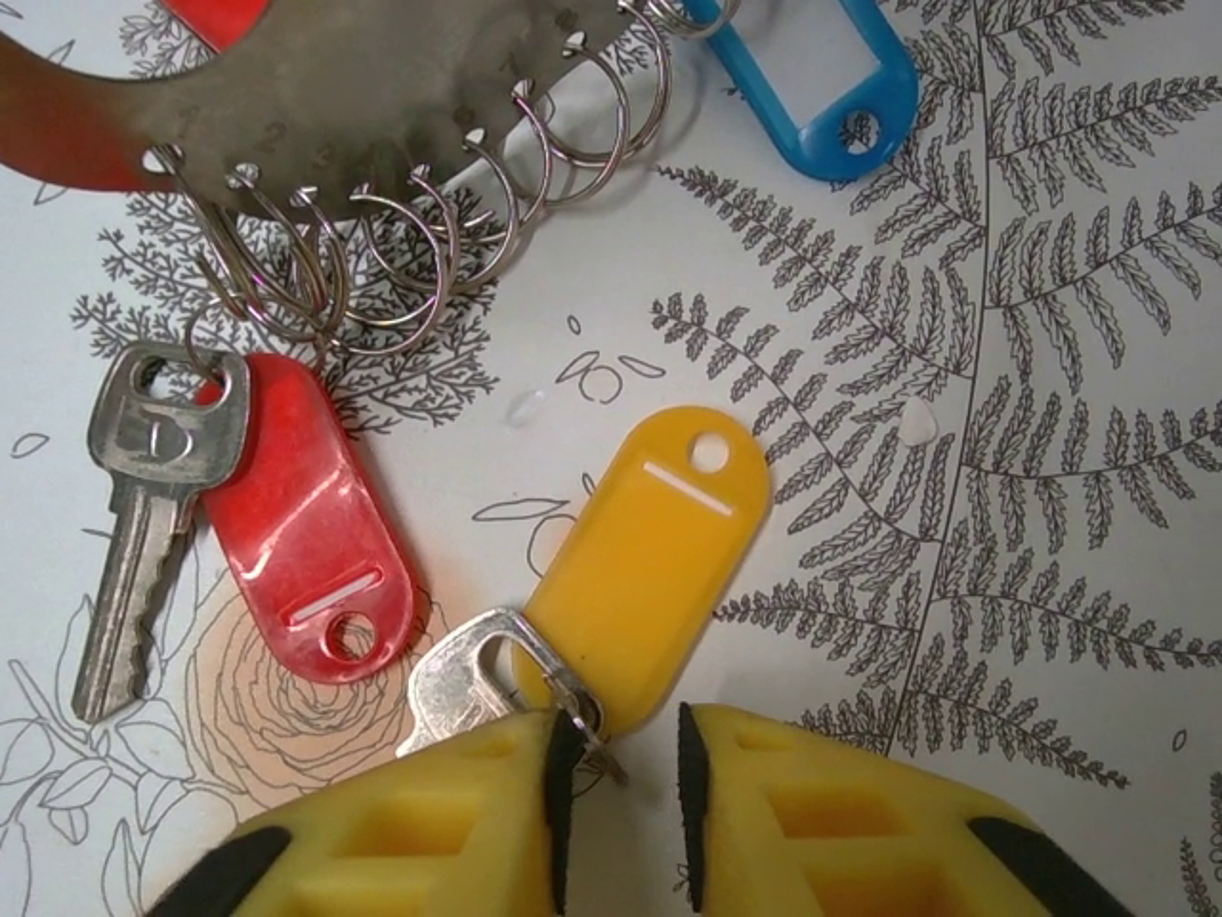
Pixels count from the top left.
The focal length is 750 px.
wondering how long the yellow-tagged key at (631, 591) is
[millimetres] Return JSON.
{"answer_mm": 42}
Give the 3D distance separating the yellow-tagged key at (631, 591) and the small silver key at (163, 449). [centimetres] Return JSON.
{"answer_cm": 6.9}
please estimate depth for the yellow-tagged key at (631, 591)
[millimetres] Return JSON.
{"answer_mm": 103}
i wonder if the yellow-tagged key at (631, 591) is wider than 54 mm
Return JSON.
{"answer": false}
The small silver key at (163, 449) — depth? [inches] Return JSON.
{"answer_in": 4.1}
